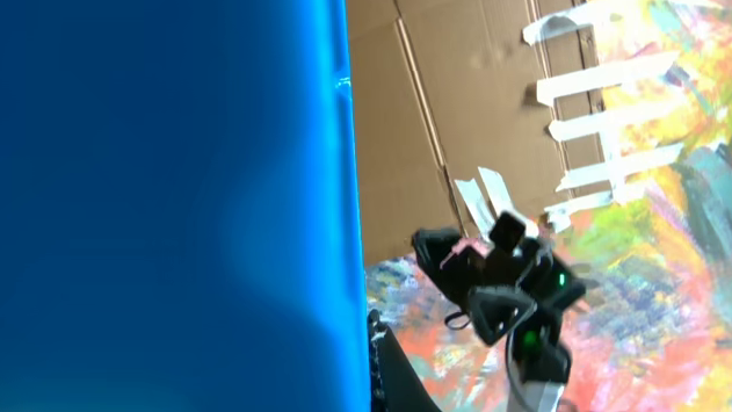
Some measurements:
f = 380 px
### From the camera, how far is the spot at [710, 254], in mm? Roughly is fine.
1091

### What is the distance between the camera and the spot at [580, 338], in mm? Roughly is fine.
1194

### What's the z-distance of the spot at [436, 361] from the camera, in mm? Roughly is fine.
1265

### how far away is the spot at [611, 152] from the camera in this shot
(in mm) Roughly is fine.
1003

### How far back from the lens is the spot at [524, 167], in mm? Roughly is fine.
1022

